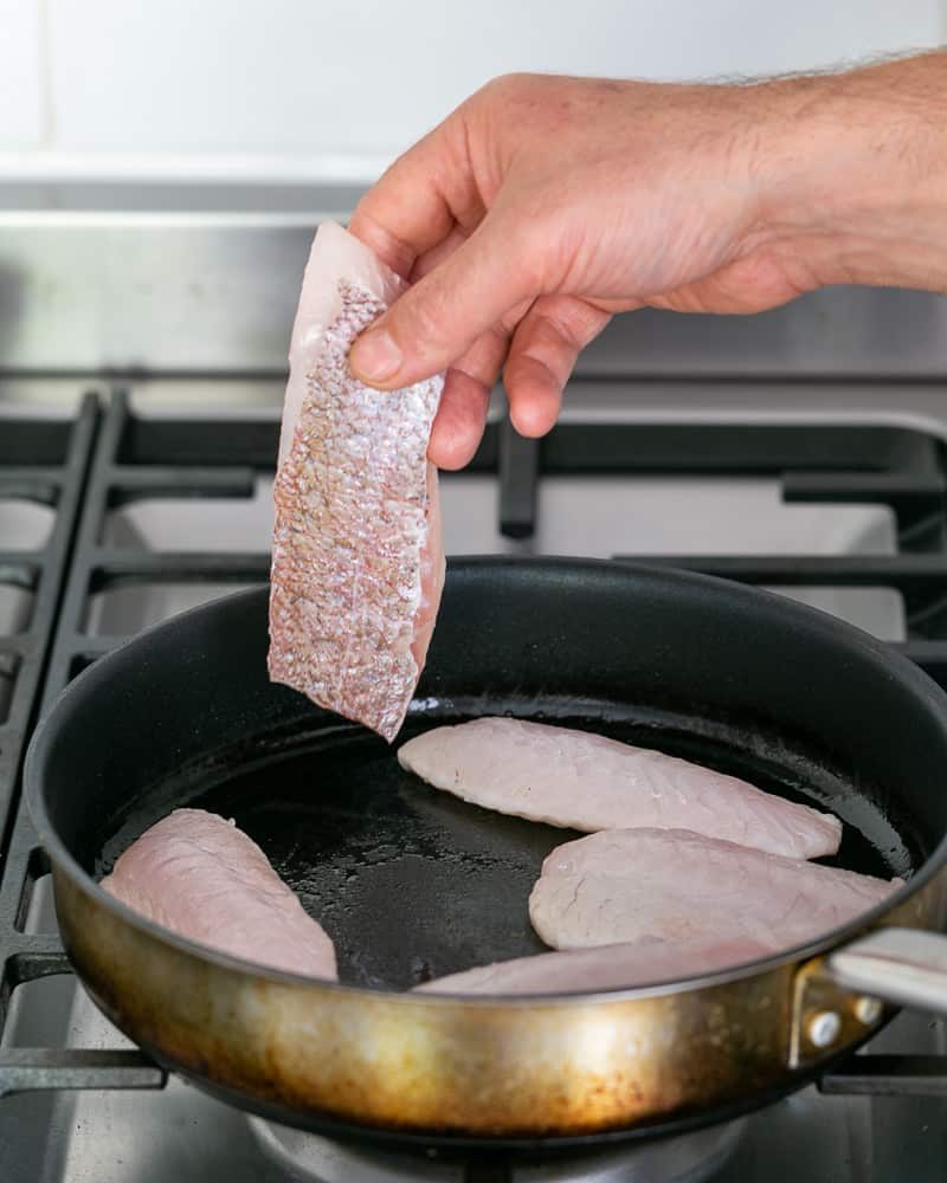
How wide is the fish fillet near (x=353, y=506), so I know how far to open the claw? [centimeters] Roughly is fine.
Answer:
~5cm
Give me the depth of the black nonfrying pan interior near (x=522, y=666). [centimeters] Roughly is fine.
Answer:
~90cm
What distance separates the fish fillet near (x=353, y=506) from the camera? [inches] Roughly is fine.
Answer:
~32in
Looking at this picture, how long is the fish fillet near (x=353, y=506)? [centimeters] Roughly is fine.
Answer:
~16cm
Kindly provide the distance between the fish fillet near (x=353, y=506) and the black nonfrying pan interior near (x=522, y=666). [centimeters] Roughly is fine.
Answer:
~10cm
